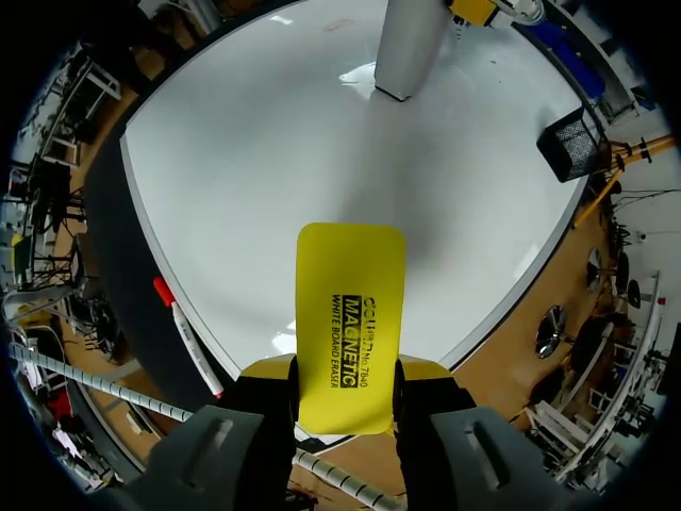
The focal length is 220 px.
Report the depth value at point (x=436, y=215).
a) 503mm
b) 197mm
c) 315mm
b
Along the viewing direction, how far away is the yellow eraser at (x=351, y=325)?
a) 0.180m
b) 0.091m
b
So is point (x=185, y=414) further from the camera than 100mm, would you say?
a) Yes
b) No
a
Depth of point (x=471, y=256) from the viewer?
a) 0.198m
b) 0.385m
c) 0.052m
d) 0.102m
a
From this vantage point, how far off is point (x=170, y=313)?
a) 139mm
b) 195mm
b
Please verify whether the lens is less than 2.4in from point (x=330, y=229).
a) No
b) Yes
a
